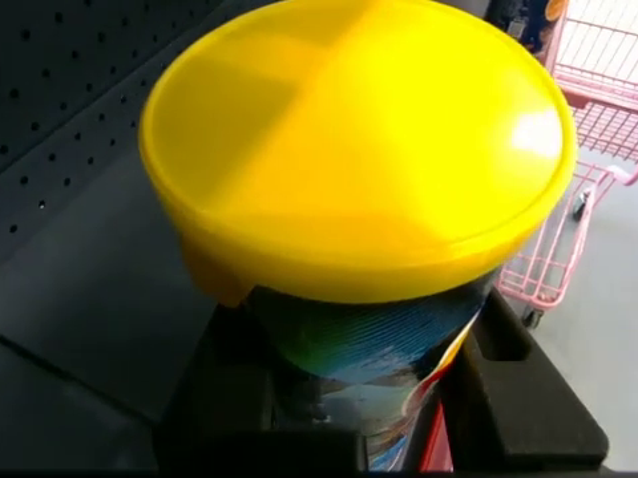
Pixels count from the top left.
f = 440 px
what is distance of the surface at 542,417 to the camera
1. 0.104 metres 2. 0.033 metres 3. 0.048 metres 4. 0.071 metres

4. 0.071 metres

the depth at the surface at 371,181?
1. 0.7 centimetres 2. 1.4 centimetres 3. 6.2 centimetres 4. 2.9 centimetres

3. 6.2 centimetres

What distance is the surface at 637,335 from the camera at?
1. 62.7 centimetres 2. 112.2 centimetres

2. 112.2 centimetres

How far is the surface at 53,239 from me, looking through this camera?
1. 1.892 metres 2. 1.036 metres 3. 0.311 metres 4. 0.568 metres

3. 0.311 metres

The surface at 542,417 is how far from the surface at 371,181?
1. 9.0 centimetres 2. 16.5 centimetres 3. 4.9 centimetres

3. 4.9 centimetres

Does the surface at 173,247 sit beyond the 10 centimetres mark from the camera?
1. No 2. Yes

2. Yes

